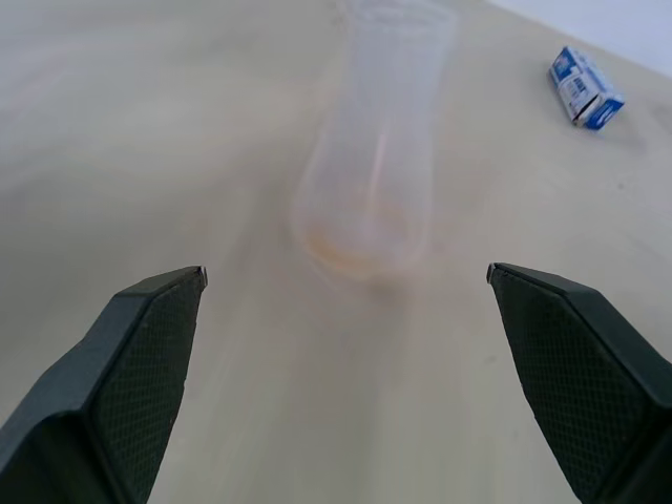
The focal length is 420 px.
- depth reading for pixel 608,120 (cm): 41
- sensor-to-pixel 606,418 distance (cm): 6
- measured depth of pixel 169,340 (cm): 8
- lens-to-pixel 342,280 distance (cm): 23
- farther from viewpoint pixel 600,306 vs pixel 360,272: pixel 360,272
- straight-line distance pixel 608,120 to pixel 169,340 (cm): 48
